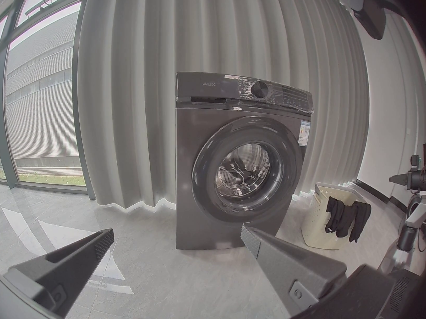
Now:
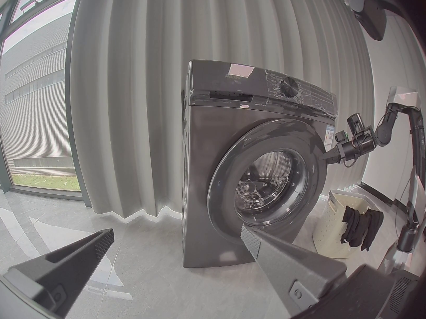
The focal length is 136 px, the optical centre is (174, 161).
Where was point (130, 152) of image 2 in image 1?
[131, 148]
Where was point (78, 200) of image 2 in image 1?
[82, 194]
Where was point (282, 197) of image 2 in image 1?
[263, 186]
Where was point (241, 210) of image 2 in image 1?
[224, 197]
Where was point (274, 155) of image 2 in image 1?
[252, 148]
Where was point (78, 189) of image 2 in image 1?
[83, 184]
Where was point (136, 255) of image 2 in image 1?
[135, 239]
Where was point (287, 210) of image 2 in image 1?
[266, 197]
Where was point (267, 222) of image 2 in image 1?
[246, 207]
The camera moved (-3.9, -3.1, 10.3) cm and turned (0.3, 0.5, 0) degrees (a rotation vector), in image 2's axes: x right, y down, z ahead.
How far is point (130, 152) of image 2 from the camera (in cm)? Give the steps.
In image 1: (131, 148)
Lens distortion: small
With the camera's turn undone = (131, 148) rotated by (-0.3, -0.5, 0) degrees = (130, 149)
Shift in y = 149 - 152 = -3 px, too small to triangulate
Estimated depth ≈ 80.7 cm
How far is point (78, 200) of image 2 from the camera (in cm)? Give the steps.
In image 1: (82, 194)
Lens distortion: too large to triangulate
Estimated depth ≈ 108.5 cm
